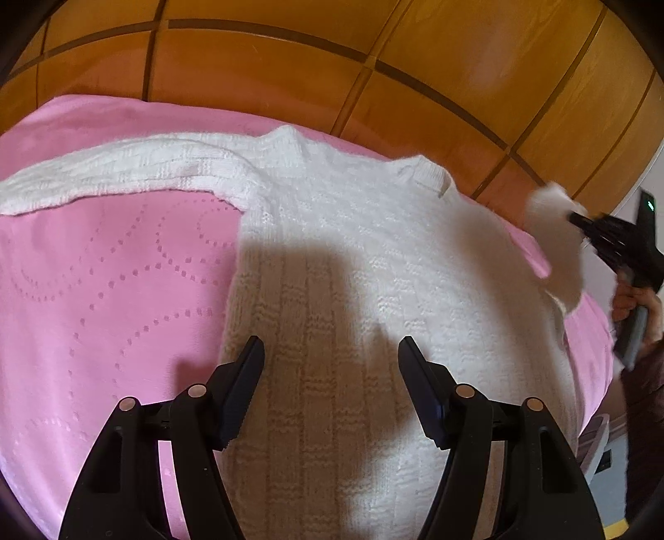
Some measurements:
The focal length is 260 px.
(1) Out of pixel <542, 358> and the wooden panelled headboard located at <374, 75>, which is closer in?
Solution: pixel <542, 358>
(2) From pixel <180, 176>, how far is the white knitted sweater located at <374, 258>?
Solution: 17.7 centimetres
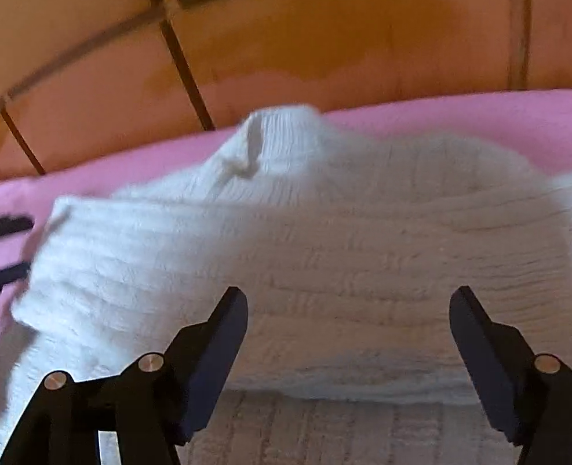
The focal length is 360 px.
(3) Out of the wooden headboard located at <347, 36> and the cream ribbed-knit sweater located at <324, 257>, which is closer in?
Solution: the cream ribbed-knit sweater
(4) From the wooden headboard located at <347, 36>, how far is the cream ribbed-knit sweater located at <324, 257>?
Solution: 26.7 centimetres
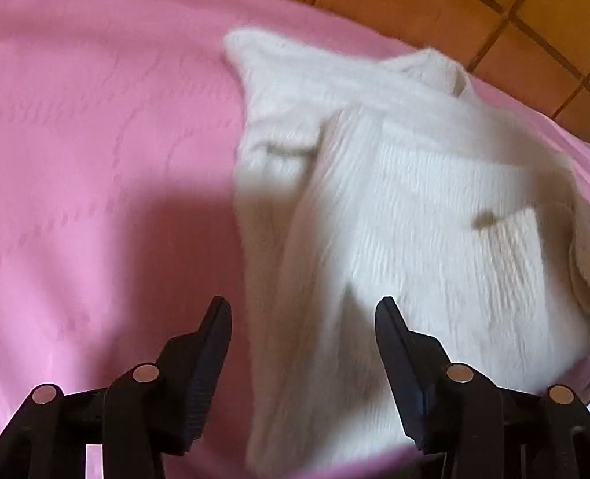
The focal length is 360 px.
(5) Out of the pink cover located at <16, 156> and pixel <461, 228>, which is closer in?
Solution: the pink cover located at <16, 156>
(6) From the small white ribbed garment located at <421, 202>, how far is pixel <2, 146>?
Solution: 24.8 centimetres
